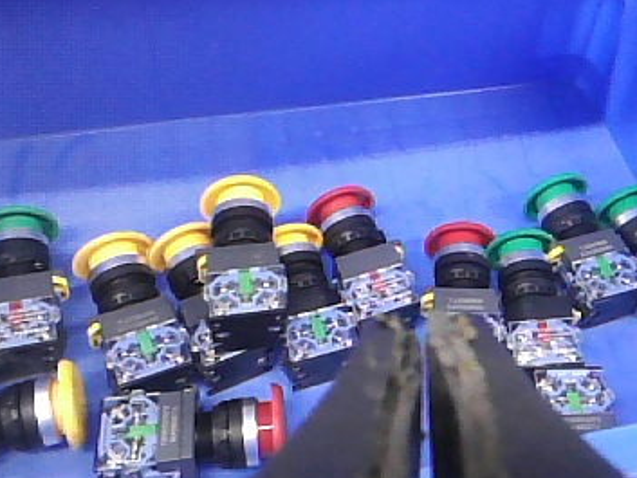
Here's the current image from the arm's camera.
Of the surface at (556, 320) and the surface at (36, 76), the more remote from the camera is the surface at (36, 76).
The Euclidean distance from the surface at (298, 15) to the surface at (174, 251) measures 14.5 cm.
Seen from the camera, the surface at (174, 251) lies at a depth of 44.5 cm.
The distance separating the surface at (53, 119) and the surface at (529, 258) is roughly 27.2 cm.
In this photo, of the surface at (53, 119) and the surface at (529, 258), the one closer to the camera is the surface at (529, 258).
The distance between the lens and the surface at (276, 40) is 49.5 cm.
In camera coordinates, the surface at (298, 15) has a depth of 48.3 cm.
